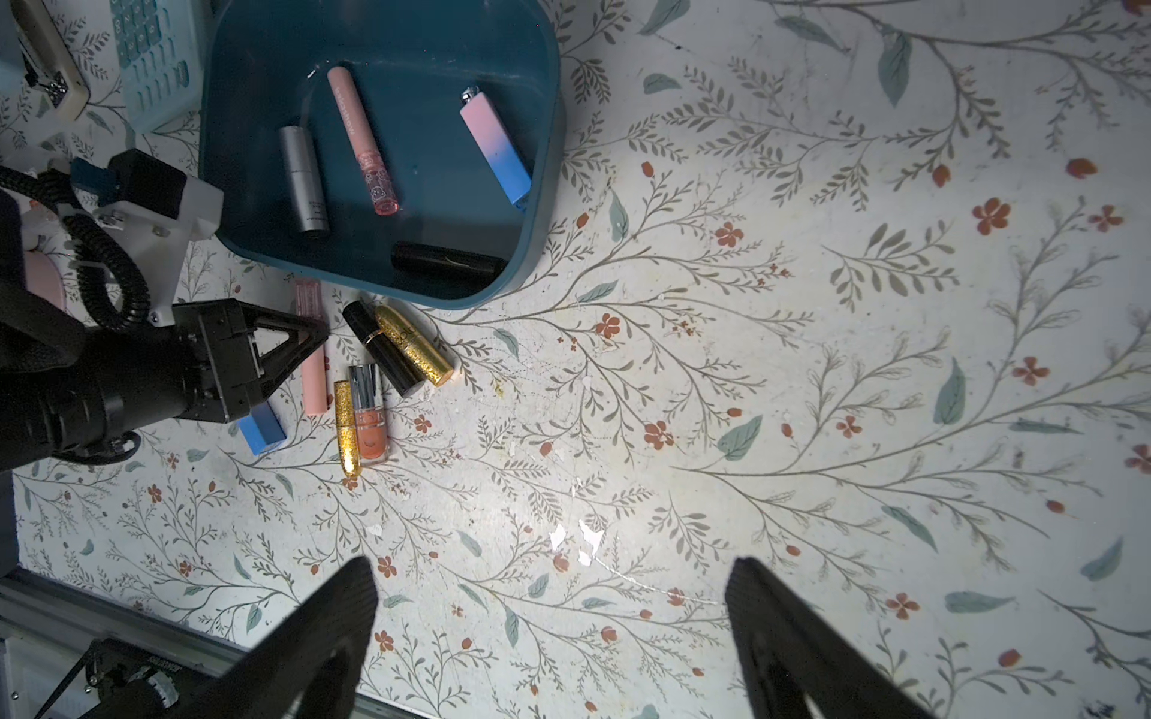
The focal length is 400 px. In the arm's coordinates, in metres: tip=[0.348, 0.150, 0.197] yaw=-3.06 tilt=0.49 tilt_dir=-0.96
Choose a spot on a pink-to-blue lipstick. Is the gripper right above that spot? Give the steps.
Pink-to-blue lipstick: pixel (496, 153)
Where the gripper would land: (632, 420)
Offset right in the picture ≈ -0.085 m
Offset up in the picture ≈ 0.162 m
Picture right, in the arm's axes = (cos(yaw), sin(yaw)) = (cos(-3.06), sin(-3.06)) = (-0.997, -0.082)
Picture up, in the arm's axes = (-sin(yaw), cos(yaw)) = (0.082, -0.997)
Move = offset right * picture right + offset up * picture up = -0.085 * (-0.997, -0.082) + 0.162 * (0.082, -0.997) = (0.098, -0.155) m
Target = tip + move = (0.348, 0.150) + (0.098, -0.155) = (0.446, -0.005) m
Distance to move = sqrt(0.098^2 + (-0.155)^2) = 0.183 m
Lined up (within 0.02 m)? 0.183 >= 0.02, so no
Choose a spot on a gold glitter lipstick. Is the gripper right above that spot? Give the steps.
Gold glitter lipstick: pixel (416, 346)
Where the gripper would land: (632, 420)
Offset right in the picture ≈ -0.154 m
Offset up in the picture ≈ 0.045 m
Picture right, in the arm's axes = (cos(yaw), sin(yaw)) = (cos(-3.06), sin(-3.06)) = (-0.997, -0.082)
Picture up, in the arm's axes = (-sin(yaw), cos(yaw)) = (0.082, -0.997)
Move = offset right * picture right + offset up * picture up = -0.154 * (-0.997, -0.082) + 0.045 * (0.082, -0.997) = (0.157, -0.032) m
Target = tip + move = (0.348, 0.150) + (0.157, -0.032) = (0.505, 0.118) m
Distance to move = sqrt(0.157^2 + (-0.032)^2) = 0.160 m
Lined up (within 0.02 m)? 0.160 >= 0.02, so no
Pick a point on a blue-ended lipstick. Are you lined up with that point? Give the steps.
Blue-ended lipstick: pixel (262, 430)
Where the gripper would land: (632, 420)
Offset right in the picture ≈ -0.307 m
Offset up in the picture ≈ -0.024 m
Picture right, in the arm's axes = (cos(yaw), sin(yaw)) = (cos(-3.06), sin(-3.06)) = (-0.997, -0.082)
Picture up, in the arm's axes = (-sin(yaw), cos(yaw)) = (0.082, -0.997)
Move = offset right * picture right + offset up * picture up = -0.307 * (-0.997, -0.082) + (-0.024) * (0.082, -0.997) = (0.304, 0.049) m
Target = tip + move = (0.348, 0.150) + (0.304, 0.049) = (0.652, 0.199) m
Distance to move = sqrt(0.304^2 + 0.049^2) = 0.308 m
Lined up (within 0.02 m)? 0.308 >= 0.02, so no
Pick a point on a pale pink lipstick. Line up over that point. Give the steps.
Pale pink lipstick: pixel (316, 388)
Where the gripper would land: (632, 420)
Offset right in the picture ≈ -0.251 m
Offset up in the picture ≈ 0.011 m
Picture right, in the arm's axes = (cos(yaw), sin(yaw)) = (cos(-3.06), sin(-3.06)) = (-0.997, -0.082)
Picture up, in the arm's axes = (-sin(yaw), cos(yaw)) = (0.082, -0.997)
Move = offset right * picture right + offset up * picture up = -0.251 * (-0.997, -0.082) + 0.011 * (0.082, -0.997) = (0.251, 0.010) m
Target = tip + move = (0.348, 0.150) + (0.251, 0.010) = (0.599, 0.160) m
Distance to move = sqrt(0.251^2 + 0.010^2) = 0.251 m
Lined up to begin with (within 0.02 m)? 0.251 >= 0.02, so no
